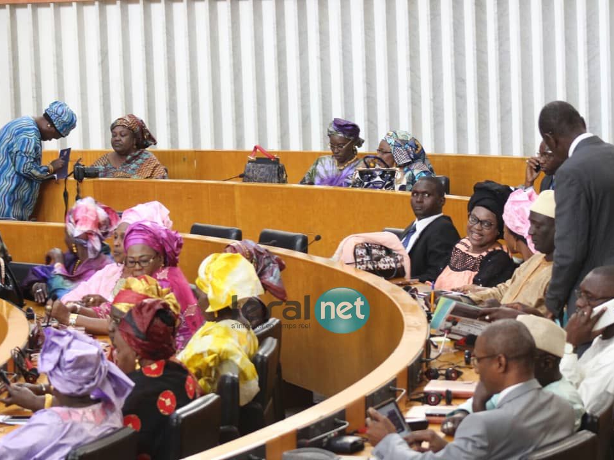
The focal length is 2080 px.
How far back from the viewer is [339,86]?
815 inches

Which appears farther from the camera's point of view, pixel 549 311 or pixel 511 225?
pixel 511 225

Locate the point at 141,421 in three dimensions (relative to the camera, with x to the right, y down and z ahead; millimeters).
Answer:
(-494, 570, 6186)

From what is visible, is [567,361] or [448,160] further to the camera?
[448,160]

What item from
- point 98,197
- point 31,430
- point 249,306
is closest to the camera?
point 31,430

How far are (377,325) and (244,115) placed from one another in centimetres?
1254

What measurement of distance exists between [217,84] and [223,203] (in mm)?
6166

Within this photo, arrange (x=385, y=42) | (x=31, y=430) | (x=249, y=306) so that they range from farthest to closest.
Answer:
(x=385, y=42)
(x=249, y=306)
(x=31, y=430)

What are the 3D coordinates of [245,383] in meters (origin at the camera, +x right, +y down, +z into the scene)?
(-0.22, 0.55, 7.46)

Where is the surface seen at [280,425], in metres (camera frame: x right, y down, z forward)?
(-0.07, 0.51, 5.40)

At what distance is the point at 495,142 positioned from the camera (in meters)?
19.7

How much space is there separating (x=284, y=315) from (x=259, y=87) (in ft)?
34.6

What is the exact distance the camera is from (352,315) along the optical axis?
32.3 feet

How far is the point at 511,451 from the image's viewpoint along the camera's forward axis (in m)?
4.95

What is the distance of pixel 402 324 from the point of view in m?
7.97

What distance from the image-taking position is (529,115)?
19.4m

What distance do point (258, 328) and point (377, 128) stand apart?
12072 millimetres

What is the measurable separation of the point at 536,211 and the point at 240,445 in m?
3.29

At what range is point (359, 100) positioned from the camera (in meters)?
20.7

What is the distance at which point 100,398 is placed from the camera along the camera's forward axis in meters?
5.84

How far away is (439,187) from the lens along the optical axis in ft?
38.2

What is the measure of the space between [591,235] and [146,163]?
33.7ft

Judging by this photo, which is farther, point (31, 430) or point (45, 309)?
point (45, 309)
